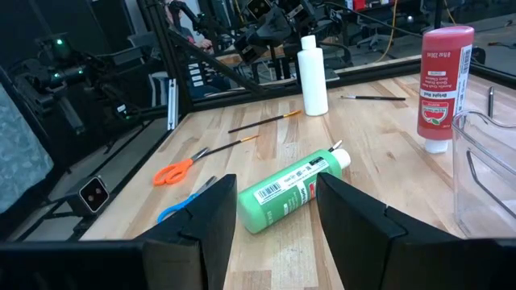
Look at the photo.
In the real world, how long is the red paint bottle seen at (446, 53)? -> 16.6 centimeters
